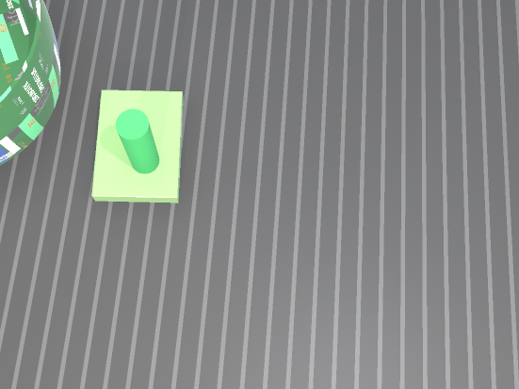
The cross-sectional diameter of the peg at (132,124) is 1.6 centimeters.
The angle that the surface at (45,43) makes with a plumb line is 1 deg.
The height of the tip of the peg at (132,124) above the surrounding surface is 4.9 centimeters.
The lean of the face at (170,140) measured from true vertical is 90 deg.
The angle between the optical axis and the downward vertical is 17 deg.
